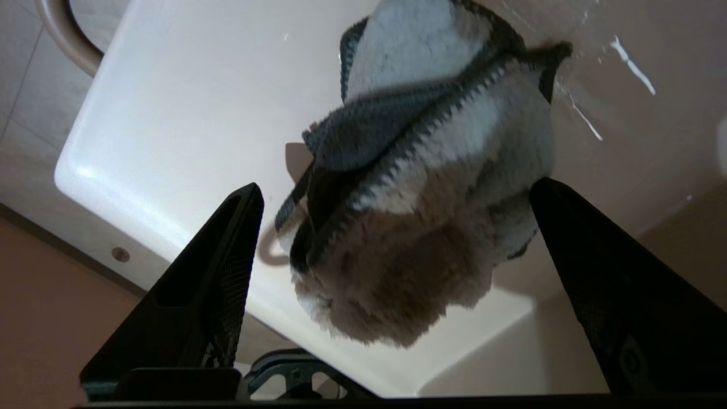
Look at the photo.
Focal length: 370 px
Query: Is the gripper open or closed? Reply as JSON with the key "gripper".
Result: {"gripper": "open"}
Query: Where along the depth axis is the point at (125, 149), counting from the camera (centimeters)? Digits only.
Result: 15.8
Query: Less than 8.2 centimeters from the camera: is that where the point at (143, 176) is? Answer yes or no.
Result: no
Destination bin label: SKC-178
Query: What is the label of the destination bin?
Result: SKC-178
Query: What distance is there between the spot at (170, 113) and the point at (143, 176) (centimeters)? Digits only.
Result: 3.2
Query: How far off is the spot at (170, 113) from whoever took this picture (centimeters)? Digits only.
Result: 15.1
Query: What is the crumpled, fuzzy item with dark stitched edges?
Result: A cloth
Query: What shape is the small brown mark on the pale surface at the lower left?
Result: Round
